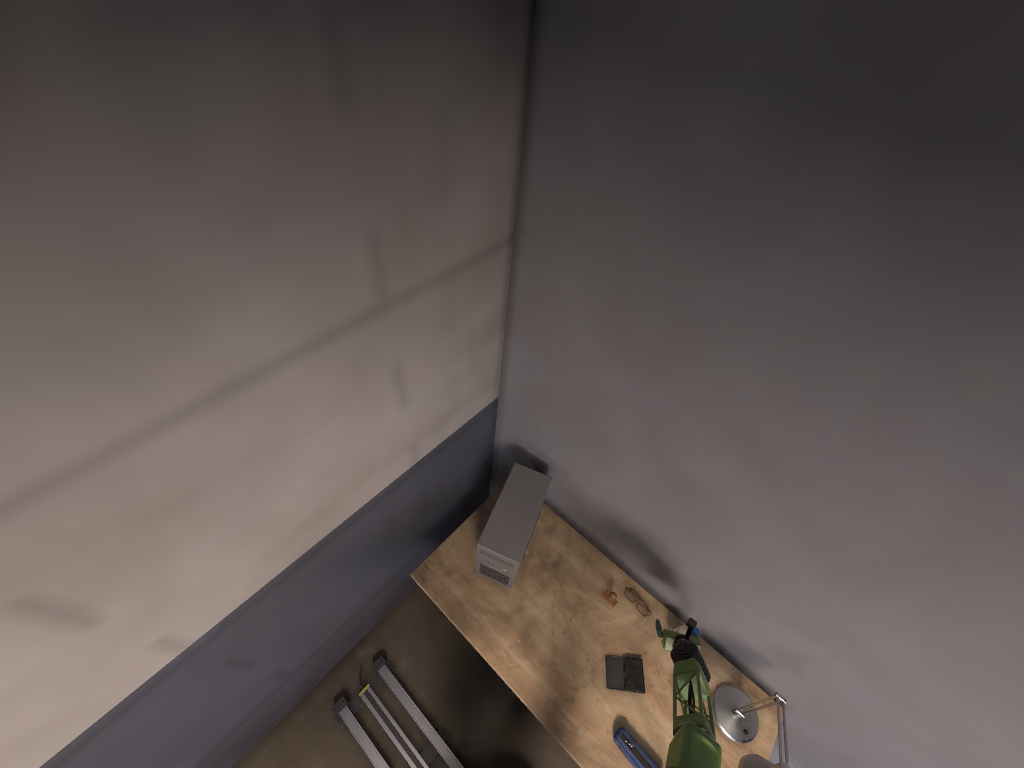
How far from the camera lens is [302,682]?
191.1cm

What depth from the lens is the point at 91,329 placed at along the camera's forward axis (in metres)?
0.56

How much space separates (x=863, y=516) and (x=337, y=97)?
134.0 centimetres

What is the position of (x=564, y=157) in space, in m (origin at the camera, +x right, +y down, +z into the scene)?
(0.122, -0.525, 0.944)

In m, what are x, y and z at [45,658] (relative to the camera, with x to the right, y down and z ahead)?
(-0.916, 0.539, 0.799)

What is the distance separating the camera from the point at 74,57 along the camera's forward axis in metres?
0.42

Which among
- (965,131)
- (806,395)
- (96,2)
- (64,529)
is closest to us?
(96,2)

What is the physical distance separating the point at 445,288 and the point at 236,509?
74.0 centimetres

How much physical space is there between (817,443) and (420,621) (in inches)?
85.90

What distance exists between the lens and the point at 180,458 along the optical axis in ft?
2.55

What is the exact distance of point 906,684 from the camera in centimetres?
110.8

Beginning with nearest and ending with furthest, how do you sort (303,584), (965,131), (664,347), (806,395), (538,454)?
1. (965,131)
2. (806,395)
3. (664,347)
4. (303,584)
5. (538,454)

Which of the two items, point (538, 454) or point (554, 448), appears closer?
point (554, 448)

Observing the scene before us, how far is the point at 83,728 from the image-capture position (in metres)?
0.99

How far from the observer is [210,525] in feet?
3.05

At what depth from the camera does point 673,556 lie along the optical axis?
1528 millimetres

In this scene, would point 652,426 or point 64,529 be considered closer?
point 64,529

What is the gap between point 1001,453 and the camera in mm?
695

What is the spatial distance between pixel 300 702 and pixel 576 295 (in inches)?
93.26

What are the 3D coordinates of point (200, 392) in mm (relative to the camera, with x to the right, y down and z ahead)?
(-562, 15, 735)

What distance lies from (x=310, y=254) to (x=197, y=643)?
1.16 meters

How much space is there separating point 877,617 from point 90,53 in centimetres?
179.8

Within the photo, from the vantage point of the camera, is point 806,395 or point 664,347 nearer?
point 806,395
